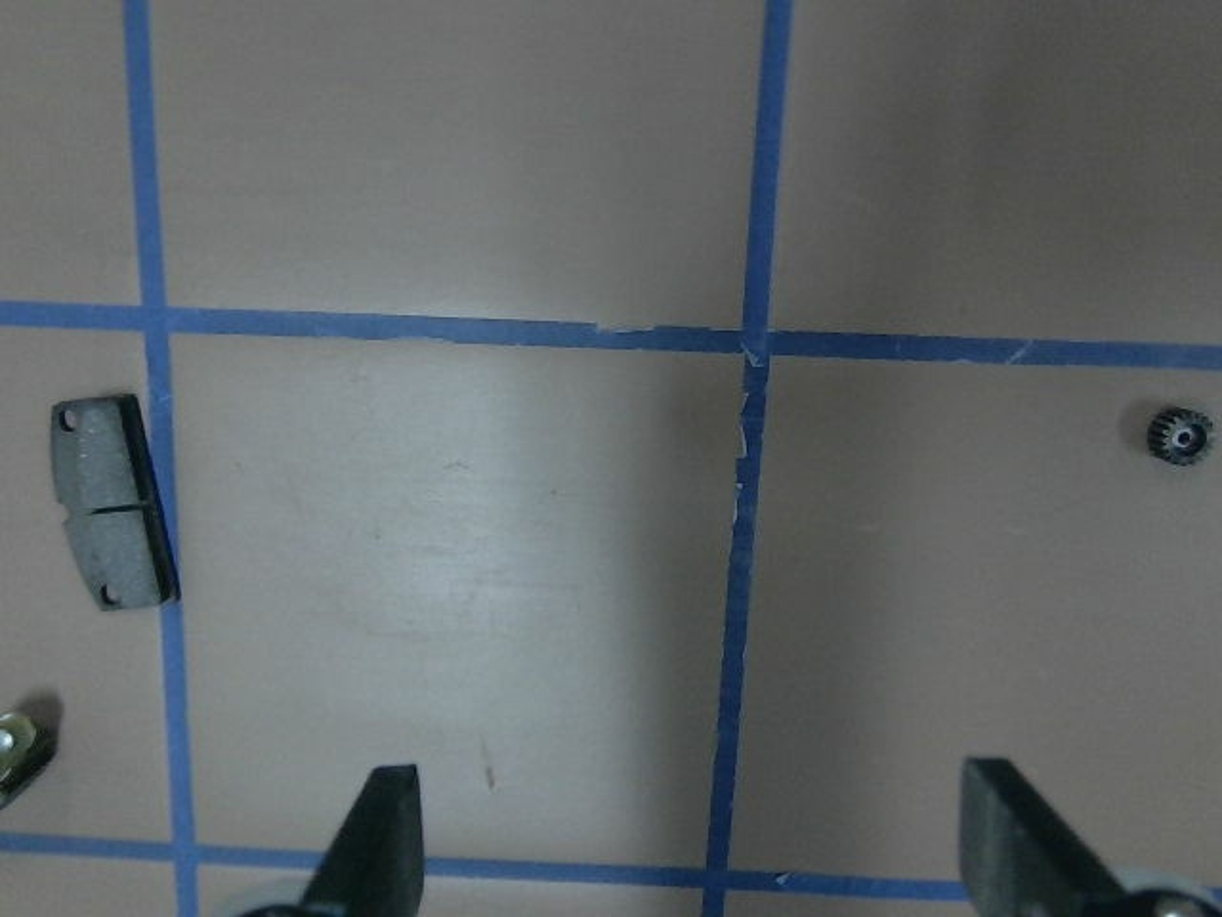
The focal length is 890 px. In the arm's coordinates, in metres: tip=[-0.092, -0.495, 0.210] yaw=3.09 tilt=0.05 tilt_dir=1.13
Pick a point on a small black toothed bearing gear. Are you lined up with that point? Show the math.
Small black toothed bearing gear: pixel (1180, 434)
Where the gripper would land: (659, 519)
Gap right in the image ~ 0.207 m
Gap up in the image ~ 0.032 m
Image right, in the arm's axes = (cos(yaw), sin(yaw)) = (cos(3.09), sin(3.09)) = (-0.999, 0.052)
Image up, in the arm's axes = (-sin(yaw), cos(yaw)) = (-0.052, -0.999)
Move = gap right * image right + gap up * image up = 0.207 * (-0.999, 0.052) + 0.032 * (-0.052, -0.999) = (-0.208, -0.021) m
Target = tip + move = (-0.092, -0.495) + (-0.208, -0.021) = (-0.300, -0.516) m
Length of the move = sqrt((-0.208)**2 + (-0.021)**2) = 0.209 m
Lined up (within 0.02 m)? 0.209 >= 0.02, so no
